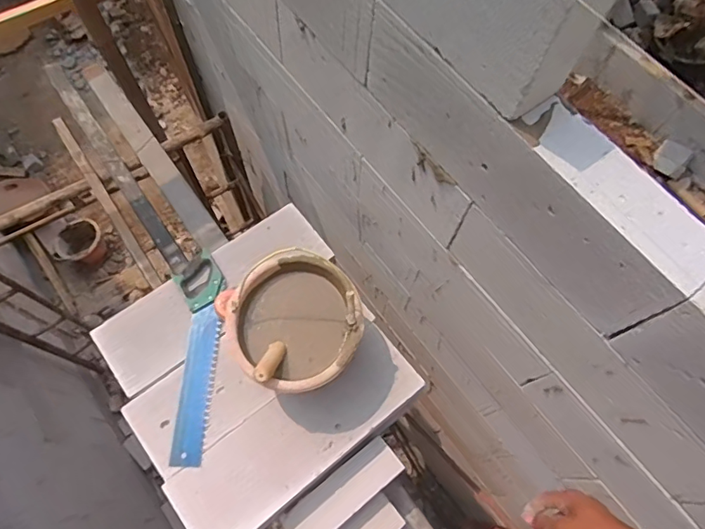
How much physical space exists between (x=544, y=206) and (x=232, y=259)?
34.11 inches

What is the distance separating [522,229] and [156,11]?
6.446ft

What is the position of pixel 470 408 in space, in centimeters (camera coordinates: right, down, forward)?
(38.3, 46.7, 164.5)

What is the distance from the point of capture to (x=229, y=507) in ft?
3.683

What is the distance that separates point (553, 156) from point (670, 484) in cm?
64.9

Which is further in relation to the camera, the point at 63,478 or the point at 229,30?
the point at 63,478

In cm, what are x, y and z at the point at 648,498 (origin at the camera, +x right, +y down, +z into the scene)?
(57.4, 45.4, 98.0)

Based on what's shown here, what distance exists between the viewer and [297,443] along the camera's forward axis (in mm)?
1190

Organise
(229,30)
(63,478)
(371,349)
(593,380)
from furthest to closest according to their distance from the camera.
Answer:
(63,478)
(229,30)
(371,349)
(593,380)

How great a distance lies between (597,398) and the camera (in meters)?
0.932

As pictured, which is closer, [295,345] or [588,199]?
[588,199]

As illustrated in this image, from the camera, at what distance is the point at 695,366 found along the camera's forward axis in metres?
0.672

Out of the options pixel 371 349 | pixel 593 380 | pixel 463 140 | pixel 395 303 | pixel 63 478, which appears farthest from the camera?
pixel 63 478

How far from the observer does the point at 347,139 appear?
1.192 m

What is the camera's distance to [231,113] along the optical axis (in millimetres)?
2118

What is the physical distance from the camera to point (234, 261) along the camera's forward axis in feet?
4.465

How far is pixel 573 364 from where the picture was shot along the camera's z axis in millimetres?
933

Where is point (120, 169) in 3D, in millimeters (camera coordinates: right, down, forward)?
(-868, -354, 1888)

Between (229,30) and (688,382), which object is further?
(229,30)

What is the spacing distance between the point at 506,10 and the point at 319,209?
1236 mm

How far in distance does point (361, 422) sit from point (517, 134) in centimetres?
78.1

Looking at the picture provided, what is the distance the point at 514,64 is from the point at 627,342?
446mm

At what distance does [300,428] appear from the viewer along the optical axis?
1.197 meters
